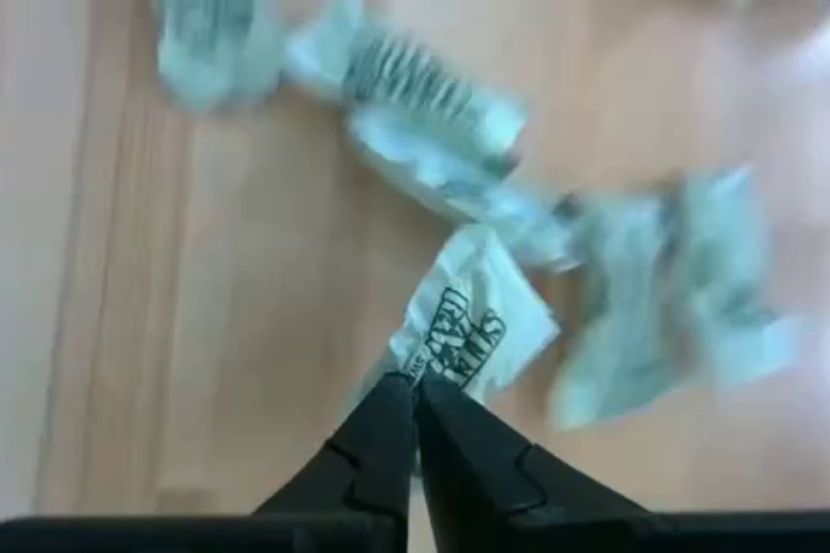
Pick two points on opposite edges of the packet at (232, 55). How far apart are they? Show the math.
Actual size ≈ 2.8 cm
Opposite edges: (158, 55), (280, 55)
Apparent size = 280 - 158 = 122 px
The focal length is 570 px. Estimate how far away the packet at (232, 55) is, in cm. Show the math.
Depth = focal length * actual size / apparent size = 570 * 2.8 / 122 = 13.1 cm
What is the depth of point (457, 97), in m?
0.133
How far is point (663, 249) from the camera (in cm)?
14.4
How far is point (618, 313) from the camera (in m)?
0.137
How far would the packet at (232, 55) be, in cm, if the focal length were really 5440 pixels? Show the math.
Depth = focal length * actual size / apparent size = 5440 * 2.8 / 122 = 124.9 cm
